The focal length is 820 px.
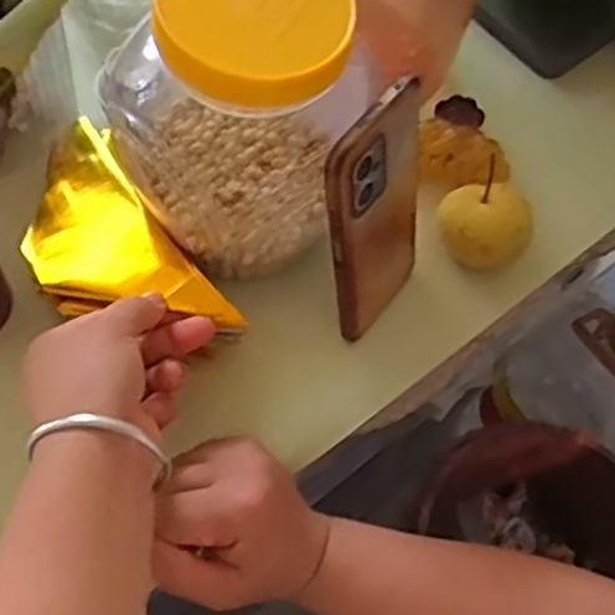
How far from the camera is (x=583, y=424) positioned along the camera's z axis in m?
1.04

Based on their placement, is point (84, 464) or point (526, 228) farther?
point (526, 228)

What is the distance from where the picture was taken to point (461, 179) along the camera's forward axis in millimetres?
570

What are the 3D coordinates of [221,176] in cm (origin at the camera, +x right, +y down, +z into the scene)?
(-5.3, -8.1, 50.8)

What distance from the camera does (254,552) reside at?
40.7 cm

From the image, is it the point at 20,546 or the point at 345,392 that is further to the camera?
the point at 345,392

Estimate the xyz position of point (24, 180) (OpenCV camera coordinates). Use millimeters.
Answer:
(-194, -87, 559)

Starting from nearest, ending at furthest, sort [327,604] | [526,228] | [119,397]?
[119,397] → [327,604] → [526,228]

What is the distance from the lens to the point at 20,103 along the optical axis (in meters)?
0.59

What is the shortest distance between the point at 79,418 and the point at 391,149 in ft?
0.68

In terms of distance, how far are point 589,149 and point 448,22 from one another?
170 mm

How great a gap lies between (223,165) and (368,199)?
123 mm

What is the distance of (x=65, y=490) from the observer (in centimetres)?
34.3

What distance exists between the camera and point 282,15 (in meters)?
0.40

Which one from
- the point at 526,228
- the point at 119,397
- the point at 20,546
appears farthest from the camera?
the point at 526,228

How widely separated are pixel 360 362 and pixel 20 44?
28.7 cm

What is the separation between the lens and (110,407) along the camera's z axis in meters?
0.37

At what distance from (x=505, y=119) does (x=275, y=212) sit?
0.24 m

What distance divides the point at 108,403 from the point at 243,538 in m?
0.10

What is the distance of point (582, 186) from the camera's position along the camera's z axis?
2.094 ft

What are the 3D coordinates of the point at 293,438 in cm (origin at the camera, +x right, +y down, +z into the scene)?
(-0.9, 8.4, 53.0)

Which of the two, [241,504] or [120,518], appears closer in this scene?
[120,518]

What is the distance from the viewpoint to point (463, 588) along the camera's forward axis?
421mm
